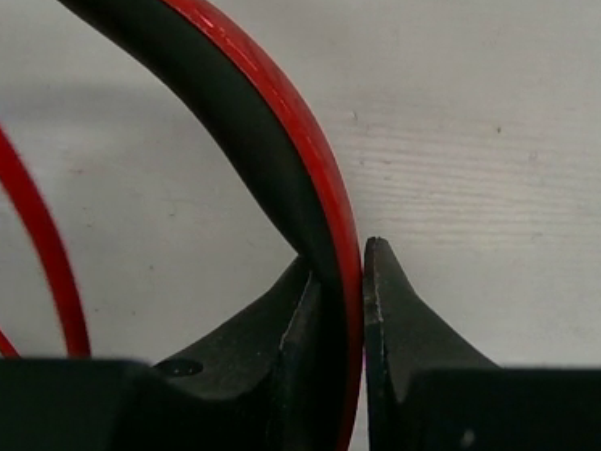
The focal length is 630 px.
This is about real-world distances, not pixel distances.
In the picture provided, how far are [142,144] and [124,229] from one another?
0.033 meters

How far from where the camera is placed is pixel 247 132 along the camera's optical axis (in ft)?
0.361

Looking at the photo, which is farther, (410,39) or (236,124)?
(410,39)

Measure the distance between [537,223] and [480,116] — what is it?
0.146ft

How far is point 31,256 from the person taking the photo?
24.9 centimetres

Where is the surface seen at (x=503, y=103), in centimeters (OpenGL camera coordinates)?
(7.6, 4.5, -22.6)

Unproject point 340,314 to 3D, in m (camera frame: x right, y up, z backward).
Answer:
(0.008, -0.017, -0.119)

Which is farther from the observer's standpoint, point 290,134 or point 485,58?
point 485,58

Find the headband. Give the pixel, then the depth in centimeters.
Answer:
(182,31), 10.7 centimeters

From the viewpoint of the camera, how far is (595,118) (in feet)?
0.726

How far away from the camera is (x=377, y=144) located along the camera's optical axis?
23.3 centimetres

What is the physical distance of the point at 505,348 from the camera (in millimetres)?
223

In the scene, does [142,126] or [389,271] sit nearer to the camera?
[389,271]

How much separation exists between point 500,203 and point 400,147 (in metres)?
0.042

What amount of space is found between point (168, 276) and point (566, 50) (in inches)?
6.73

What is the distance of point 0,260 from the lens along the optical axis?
0.252 meters

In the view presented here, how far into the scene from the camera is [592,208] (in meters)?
0.220

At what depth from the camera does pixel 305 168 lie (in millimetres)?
111
